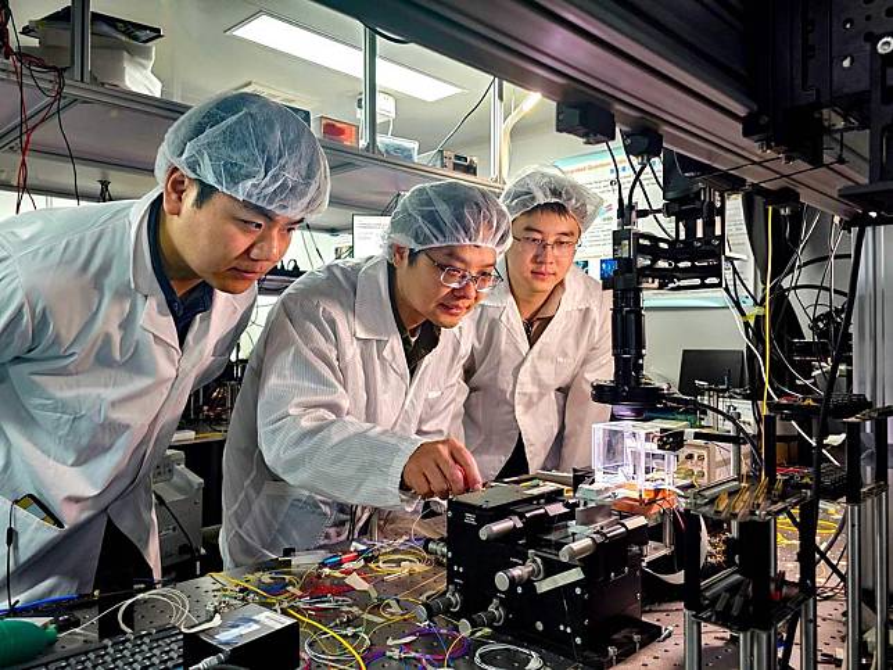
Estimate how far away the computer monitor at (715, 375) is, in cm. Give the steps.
Endpoints: (679, 372), (744, 372)
Actual size ≈ 31.4 cm
Size in pixels = 744 - 679 = 65 px
Focal length ≈ 680 px
Depth = focal length * actual size / size in pixels = 680 * 31.4 / 65 = 328.5 cm
